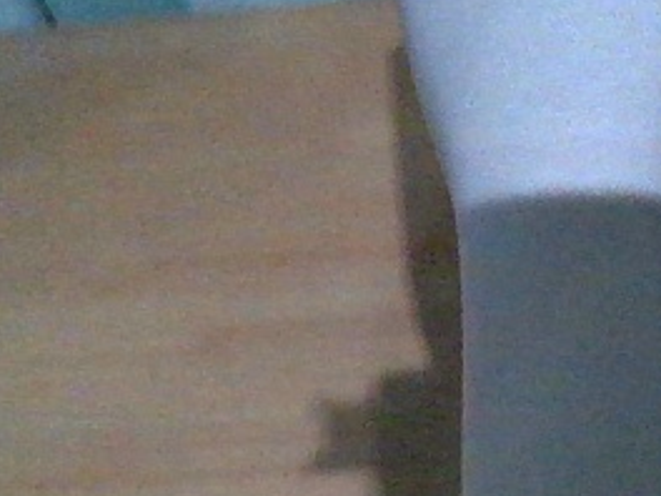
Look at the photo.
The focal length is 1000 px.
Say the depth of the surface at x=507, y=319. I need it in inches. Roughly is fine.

Approximately 4 in.

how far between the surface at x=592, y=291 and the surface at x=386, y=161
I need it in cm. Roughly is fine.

38 cm or so.

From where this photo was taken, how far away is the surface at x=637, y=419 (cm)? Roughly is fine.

Looks like 8 cm.

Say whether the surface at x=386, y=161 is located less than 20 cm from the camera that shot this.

nope

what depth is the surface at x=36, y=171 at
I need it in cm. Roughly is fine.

I'd estimate 51 cm.

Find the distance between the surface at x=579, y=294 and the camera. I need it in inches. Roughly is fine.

Somewhere near 4 in.

